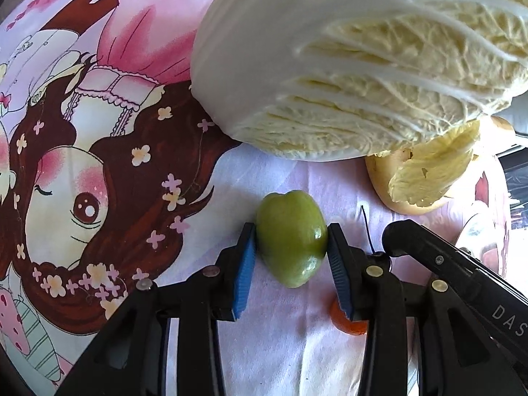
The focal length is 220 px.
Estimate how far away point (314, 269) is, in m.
0.11
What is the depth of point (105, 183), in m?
0.10
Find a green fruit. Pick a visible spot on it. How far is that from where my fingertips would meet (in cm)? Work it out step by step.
Where the fingertips would meet: pixel (289, 230), depth ≈ 13.1 cm
Green fruit: pixel (291, 230), depth ≈ 10.3 cm
Forward = object depth - fingertip depth = 10.3 - 13.1 = -2.8 cm
Right of the fingertips ≈ 0.1 cm
Down from the fingertips ≈ -0.8 cm
Distance = √(forward² + right² + down²) = √((-2.8)² + 0.1² + (-0.8)²) = 2.9 cm
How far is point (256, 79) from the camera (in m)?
0.07
